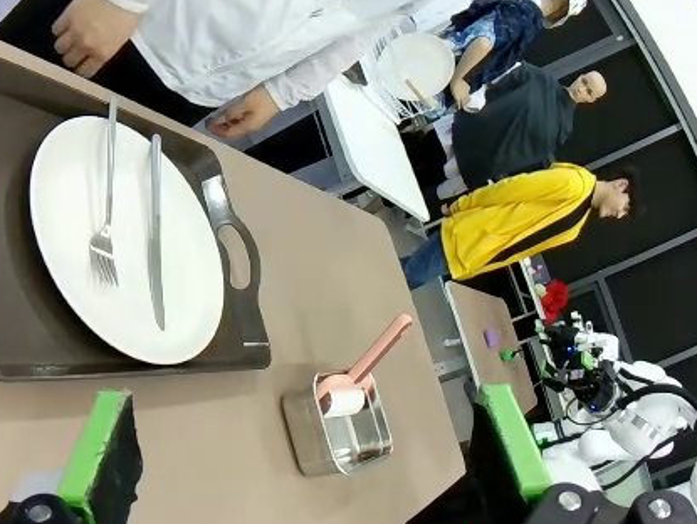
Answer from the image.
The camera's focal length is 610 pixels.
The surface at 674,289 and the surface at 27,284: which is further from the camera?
surface at 674,289
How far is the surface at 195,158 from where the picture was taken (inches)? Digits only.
28.2
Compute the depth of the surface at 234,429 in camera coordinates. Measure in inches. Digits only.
24.1
